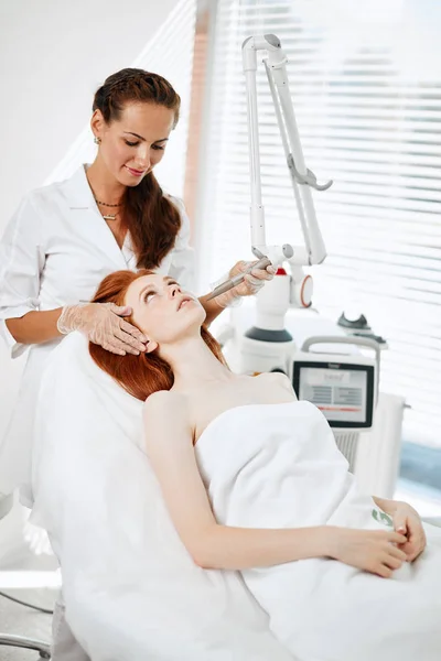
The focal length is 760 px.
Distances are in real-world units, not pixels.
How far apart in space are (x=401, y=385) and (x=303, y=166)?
1834 millimetres

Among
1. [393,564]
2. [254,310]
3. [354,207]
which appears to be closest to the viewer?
[393,564]

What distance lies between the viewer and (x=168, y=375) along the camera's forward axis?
153 cm

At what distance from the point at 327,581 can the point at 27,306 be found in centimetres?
93

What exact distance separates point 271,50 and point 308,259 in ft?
1.47

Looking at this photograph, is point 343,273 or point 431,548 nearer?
point 431,548

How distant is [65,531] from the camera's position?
1265 mm

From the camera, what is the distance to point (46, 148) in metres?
2.70

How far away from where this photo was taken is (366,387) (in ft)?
6.79

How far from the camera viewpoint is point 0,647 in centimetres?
200

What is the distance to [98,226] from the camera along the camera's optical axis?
5.85 feet

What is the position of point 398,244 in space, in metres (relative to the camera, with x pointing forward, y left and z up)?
(3.21, -0.75, 0.36)

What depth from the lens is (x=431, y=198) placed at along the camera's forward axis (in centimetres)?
309

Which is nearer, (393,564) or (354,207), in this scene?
(393,564)

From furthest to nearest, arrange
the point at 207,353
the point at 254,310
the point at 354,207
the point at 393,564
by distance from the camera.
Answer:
1. the point at 354,207
2. the point at 254,310
3. the point at 207,353
4. the point at 393,564

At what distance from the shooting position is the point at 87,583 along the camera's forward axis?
1179mm

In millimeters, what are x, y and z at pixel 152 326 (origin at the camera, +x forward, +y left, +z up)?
(1514, 135, 8)

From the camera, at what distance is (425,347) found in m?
3.21

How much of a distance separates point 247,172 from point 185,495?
8.19 ft

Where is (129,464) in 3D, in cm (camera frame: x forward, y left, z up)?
(132, 16, -23)

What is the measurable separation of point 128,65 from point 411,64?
3.70 feet

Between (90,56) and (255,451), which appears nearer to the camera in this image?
(255,451)

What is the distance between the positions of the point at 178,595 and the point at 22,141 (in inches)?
75.4
